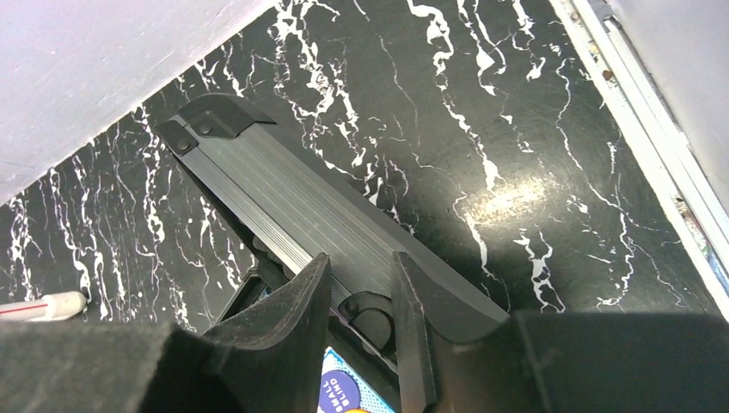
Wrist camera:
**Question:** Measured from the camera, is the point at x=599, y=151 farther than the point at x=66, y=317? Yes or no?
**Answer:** No.

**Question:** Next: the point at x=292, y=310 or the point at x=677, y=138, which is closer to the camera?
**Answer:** point at x=292, y=310

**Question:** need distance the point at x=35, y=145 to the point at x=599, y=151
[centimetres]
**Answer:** 73.3

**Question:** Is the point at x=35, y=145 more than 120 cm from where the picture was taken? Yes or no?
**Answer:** No.

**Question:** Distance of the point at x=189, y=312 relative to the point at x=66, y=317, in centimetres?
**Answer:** 21.7

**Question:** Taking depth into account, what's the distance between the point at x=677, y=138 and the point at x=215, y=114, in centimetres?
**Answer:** 37.6

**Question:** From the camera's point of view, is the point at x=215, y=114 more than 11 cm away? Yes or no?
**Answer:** Yes.

